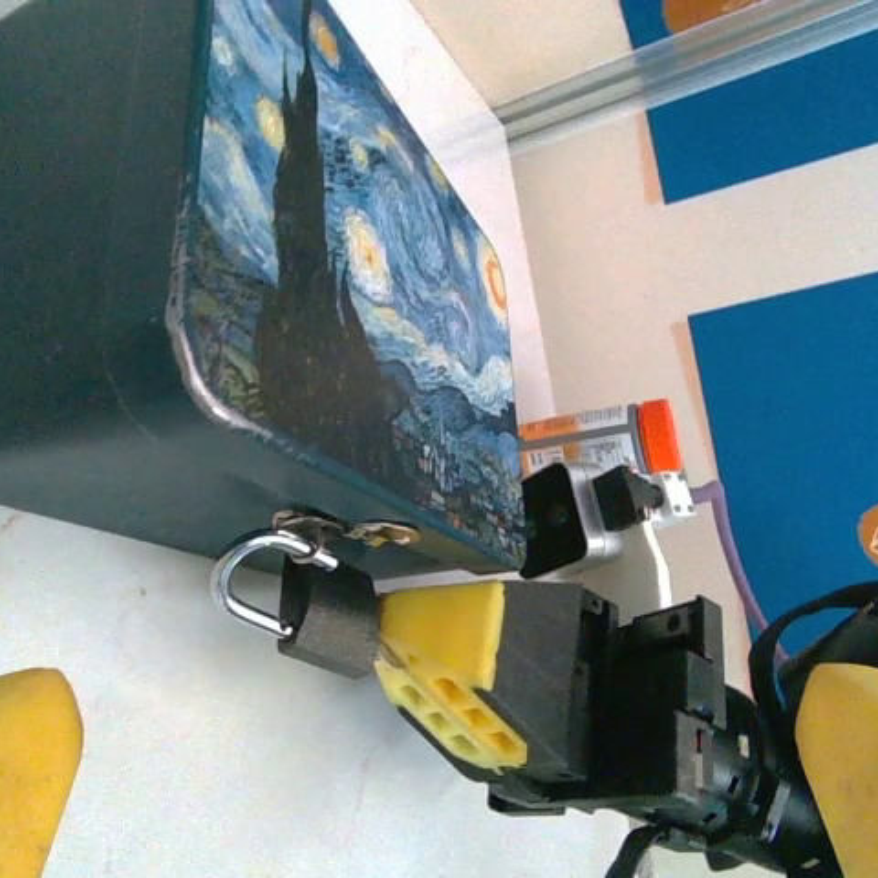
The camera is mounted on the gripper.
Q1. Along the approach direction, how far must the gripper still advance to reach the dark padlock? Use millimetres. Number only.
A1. 85

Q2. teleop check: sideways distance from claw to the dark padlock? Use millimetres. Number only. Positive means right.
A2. -29

